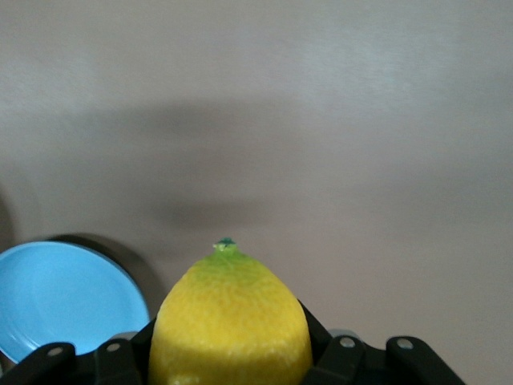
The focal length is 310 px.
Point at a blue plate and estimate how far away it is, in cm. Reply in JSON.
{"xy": [65, 293], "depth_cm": 36.9}
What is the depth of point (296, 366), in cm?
9.4
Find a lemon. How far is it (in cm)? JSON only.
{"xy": [232, 328], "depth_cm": 9.5}
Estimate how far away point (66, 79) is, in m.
0.304
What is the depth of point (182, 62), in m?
0.296
